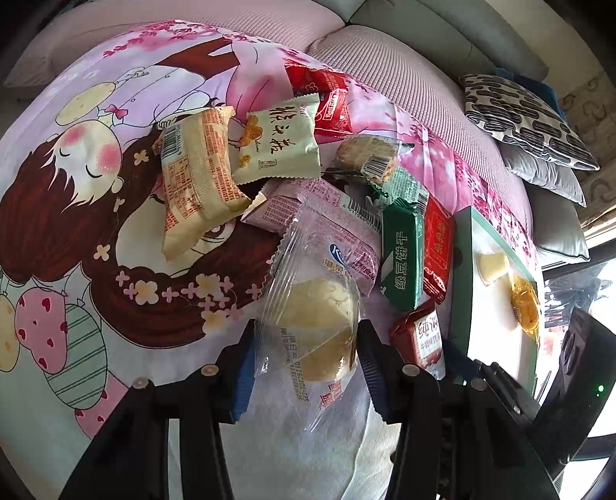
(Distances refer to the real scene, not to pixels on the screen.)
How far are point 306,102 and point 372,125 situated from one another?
112 millimetres

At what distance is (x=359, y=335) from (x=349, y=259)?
0.06 metres

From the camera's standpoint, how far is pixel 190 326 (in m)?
0.12

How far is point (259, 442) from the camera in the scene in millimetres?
114

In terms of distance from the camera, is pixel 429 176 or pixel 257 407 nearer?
pixel 257 407

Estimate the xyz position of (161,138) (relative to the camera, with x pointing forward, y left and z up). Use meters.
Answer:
(0.126, 0.098, 0.077)

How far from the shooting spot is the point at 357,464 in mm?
127

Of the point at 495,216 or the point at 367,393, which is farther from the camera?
the point at 495,216

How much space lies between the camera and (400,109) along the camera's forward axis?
30.6 centimetres

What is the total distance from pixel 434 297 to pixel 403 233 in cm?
9.9

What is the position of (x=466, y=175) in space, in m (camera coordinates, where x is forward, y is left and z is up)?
(0.317, -0.261, 0.128)

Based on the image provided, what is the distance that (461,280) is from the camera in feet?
0.69

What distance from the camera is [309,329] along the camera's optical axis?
97 mm

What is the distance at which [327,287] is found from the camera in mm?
109

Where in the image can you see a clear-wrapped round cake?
(316, 332)

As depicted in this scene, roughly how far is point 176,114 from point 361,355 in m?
0.22

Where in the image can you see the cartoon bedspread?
(76,199)

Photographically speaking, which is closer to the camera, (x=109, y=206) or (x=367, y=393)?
(x=109, y=206)

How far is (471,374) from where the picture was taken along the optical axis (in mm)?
139
